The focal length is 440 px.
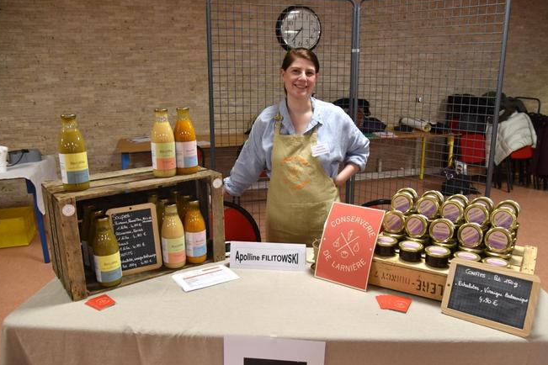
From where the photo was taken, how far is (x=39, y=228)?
360cm

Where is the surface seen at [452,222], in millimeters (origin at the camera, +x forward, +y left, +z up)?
(1440, -590, -132)

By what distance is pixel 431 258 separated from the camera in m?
1.33

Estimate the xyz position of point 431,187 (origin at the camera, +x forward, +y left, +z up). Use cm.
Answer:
(592, -214, -6)

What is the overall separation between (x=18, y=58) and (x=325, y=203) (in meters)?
4.13

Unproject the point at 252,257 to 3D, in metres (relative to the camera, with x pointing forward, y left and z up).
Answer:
(1.59, 0.08, -0.27)

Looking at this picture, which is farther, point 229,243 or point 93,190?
point 229,243

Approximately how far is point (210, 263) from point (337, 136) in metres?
0.85

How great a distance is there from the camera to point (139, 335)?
1.22 metres

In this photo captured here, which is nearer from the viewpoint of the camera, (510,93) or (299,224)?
(299,224)

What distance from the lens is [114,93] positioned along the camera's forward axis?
16.6 feet

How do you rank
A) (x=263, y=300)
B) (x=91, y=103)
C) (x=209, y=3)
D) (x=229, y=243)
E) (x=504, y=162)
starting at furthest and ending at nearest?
1. (x=504, y=162)
2. (x=91, y=103)
3. (x=209, y=3)
4. (x=229, y=243)
5. (x=263, y=300)

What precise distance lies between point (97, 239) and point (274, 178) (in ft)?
2.85

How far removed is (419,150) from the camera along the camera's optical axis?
6.50 metres

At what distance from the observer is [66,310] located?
132 centimetres

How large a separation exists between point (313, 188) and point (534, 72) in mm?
6434

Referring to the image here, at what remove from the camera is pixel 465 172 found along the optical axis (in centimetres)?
257

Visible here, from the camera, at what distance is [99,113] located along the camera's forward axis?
16.6 ft

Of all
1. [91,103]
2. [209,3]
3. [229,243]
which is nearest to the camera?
[229,243]

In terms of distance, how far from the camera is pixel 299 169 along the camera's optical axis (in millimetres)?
1954

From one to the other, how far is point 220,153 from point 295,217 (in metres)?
3.66

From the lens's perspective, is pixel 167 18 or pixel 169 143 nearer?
pixel 169 143

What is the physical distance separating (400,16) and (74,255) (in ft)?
18.4
